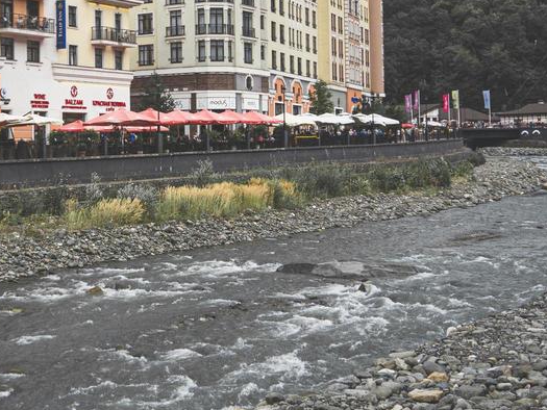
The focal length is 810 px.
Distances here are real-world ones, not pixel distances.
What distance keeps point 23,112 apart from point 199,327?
4233cm

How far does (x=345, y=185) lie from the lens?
44.8 m

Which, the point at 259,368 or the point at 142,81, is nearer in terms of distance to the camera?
the point at 259,368

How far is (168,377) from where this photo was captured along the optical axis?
13.1 m

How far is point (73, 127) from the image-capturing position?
42.3m

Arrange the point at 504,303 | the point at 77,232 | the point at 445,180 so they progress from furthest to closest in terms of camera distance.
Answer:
the point at 445,180
the point at 77,232
the point at 504,303

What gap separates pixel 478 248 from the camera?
28.9 metres

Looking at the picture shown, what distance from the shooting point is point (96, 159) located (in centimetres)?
3462

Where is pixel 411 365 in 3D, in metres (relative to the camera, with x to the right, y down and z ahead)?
(1.89, 2.28, 12.66)

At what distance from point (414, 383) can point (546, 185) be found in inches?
1833

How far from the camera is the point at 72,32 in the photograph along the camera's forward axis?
6003cm

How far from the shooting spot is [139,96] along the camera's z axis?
239 feet

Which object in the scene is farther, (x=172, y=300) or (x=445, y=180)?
(x=445, y=180)

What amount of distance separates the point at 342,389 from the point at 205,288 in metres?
9.69

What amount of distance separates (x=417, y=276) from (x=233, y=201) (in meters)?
13.6

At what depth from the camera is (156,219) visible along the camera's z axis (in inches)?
1243

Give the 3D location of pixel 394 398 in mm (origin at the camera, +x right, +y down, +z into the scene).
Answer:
(1436, 2389, 11007)

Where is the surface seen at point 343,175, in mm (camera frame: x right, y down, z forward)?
(3541, -1676, 45033)

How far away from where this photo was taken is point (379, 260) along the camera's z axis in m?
25.7

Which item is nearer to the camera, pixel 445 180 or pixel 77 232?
pixel 77 232

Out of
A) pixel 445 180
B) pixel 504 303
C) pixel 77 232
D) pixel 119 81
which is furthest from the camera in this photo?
pixel 119 81

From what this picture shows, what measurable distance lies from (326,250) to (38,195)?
10.6m

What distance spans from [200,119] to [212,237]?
14.9 metres
